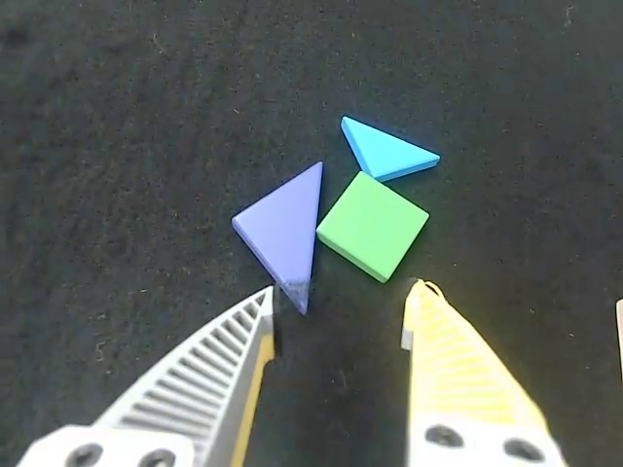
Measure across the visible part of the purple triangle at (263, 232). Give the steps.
True span ≈ 3.2 cm
Edges: (234, 230), (315, 238)
Span in pixels = √((315 − 234)² + (238 − 230)²) = 81 px
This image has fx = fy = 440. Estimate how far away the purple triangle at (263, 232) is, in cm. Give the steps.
Distance from the camera = focal length × true span ÷ span in pixels = 440 × 3.2 ÷ 81 = 17.4 cm
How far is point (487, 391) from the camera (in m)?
0.092
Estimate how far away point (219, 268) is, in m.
0.178
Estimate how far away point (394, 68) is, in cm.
22.3
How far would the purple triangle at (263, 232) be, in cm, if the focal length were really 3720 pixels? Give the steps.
Distance from the camera = focal length × true span ÷ span in pixels = 3720 × 3.2 ÷ 81 = 147.0 cm
